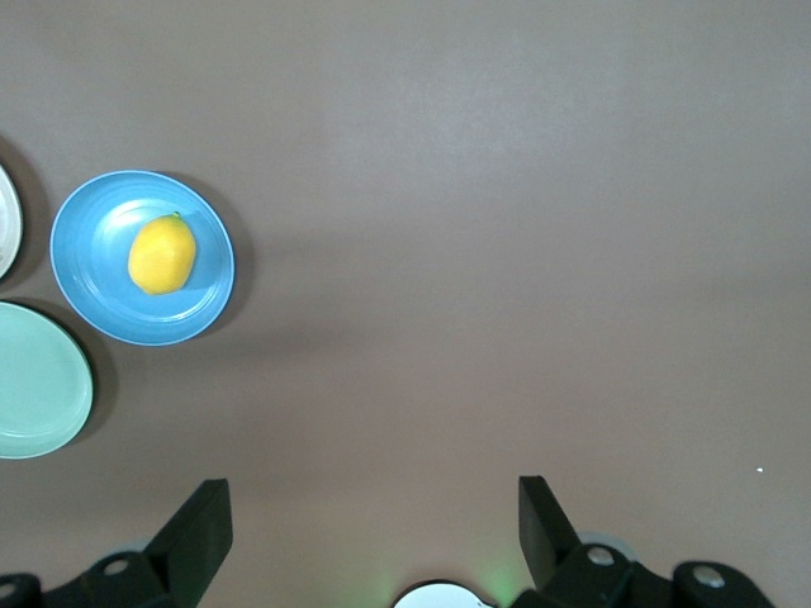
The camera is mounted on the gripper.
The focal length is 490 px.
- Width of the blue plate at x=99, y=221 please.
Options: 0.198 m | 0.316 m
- 0.198 m
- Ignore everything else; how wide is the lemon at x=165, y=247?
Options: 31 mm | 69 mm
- 69 mm
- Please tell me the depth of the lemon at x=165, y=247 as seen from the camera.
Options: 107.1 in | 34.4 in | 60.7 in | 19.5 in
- 19.5 in
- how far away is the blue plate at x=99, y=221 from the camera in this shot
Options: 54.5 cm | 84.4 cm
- 54.5 cm
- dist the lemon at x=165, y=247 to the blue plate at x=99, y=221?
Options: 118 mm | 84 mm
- 118 mm
